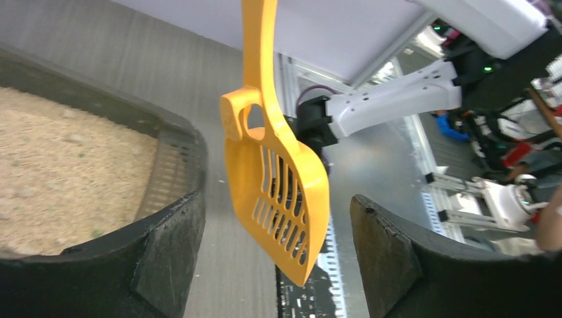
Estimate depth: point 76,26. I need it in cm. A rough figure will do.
approximately 50 centimeters

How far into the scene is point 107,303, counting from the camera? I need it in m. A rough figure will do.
approximately 0.07 meters

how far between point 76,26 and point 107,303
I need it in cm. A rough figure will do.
approximately 60 centimeters

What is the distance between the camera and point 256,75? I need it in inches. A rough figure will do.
approximately 6 inches

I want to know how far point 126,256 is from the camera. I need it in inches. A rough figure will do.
approximately 3 inches

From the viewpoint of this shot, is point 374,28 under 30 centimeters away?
no

